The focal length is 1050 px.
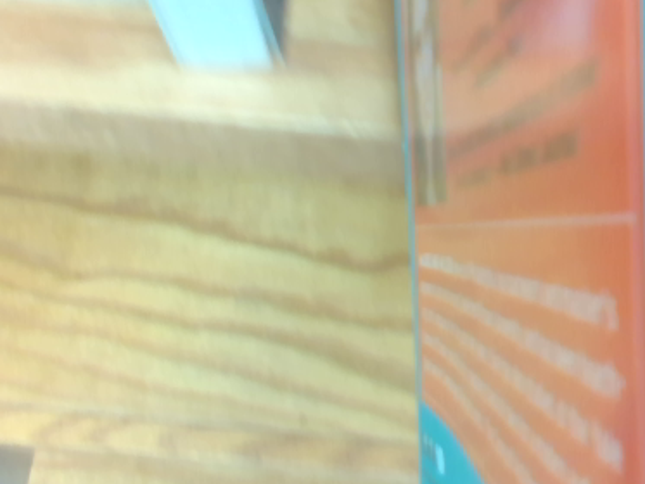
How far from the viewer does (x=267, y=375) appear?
0.532 m

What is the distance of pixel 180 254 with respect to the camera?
0.553 metres

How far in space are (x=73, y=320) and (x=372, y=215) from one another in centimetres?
16.8

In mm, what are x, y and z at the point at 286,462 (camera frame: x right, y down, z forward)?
(-18, 109, 516)

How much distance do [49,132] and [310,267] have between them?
14.10 inches

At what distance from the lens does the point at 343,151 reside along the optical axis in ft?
0.654

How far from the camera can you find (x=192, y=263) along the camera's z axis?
552mm

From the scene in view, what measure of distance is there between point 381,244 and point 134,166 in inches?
5.56

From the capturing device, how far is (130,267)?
0.550 metres

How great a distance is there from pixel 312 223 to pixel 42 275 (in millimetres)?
145

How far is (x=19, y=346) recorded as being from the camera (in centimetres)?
53.1

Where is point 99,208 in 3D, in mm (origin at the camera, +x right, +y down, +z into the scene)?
(-120, -18, 561)

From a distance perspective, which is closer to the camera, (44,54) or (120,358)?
(44,54)

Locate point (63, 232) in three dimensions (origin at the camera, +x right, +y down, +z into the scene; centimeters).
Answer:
(-13.8, -0.5, 55.5)

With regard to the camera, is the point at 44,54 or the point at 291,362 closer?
the point at 44,54

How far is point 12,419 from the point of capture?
1.693 feet

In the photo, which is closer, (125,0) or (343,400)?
(125,0)

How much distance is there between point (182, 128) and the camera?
0.642 ft

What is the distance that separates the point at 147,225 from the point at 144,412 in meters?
0.101

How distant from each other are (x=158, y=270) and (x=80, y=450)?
10.0 centimetres

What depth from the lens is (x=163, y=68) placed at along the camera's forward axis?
0.639 ft
